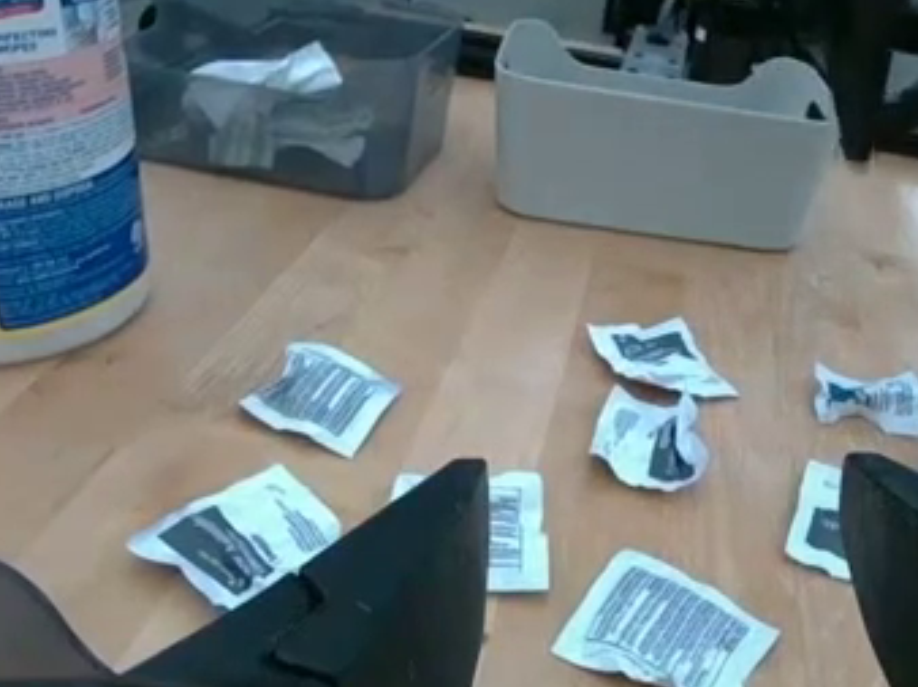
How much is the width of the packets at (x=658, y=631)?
about 5.3 centimeters
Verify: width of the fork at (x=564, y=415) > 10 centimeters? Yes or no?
no fork in this image
